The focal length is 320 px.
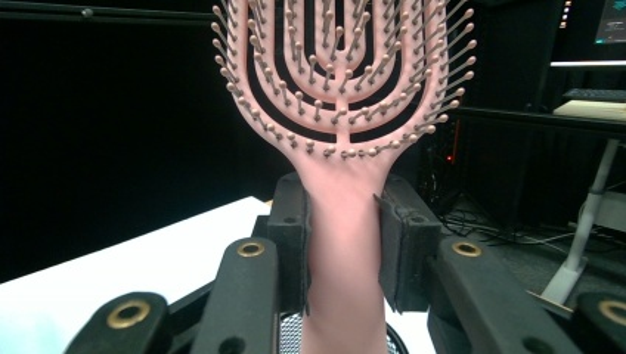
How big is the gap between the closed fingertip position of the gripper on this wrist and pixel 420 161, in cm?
168.5

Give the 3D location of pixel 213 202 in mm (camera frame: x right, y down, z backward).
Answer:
(-374, 98, -1212)

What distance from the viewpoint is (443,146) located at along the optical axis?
1811 mm

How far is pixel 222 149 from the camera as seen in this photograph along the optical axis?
1165 millimetres

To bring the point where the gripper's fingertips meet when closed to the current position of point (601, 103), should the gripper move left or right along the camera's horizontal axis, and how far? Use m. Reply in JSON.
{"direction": "right", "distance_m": 0.899}

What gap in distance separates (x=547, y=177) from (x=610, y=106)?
0.683 metres

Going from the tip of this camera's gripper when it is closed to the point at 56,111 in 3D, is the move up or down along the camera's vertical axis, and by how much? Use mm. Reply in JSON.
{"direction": "up", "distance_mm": 181}

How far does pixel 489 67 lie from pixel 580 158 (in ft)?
1.890

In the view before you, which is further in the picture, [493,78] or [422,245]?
[493,78]

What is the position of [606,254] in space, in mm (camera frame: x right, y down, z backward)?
(1376, 365, -1495)

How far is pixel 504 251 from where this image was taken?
5.107 feet

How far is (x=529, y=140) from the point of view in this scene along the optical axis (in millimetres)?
1337

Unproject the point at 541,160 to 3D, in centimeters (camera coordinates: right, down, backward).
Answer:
(103.6, -7.6, -144.3)

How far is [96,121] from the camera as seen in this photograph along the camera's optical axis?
2.979 feet

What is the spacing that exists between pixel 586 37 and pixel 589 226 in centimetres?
70.7

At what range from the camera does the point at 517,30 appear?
1.279 meters

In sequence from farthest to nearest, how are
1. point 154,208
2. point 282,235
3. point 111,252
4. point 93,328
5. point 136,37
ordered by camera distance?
point 154,208 > point 136,37 > point 111,252 > point 282,235 > point 93,328

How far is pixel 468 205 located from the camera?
6.175 ft

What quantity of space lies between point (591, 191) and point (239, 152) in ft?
4.390

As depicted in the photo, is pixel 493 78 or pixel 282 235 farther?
pixel 493 78

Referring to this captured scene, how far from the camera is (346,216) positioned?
87 mm

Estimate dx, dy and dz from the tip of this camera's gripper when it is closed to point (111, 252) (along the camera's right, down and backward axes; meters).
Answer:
(-0.282, 0.097, -0.322)

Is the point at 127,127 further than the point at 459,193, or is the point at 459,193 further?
the point at 459,193

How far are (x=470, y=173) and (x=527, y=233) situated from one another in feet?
1.369

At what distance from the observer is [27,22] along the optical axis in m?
0.774

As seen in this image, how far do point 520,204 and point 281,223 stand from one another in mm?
1694

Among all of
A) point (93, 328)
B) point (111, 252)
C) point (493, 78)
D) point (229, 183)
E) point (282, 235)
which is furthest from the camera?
point (493, 78)
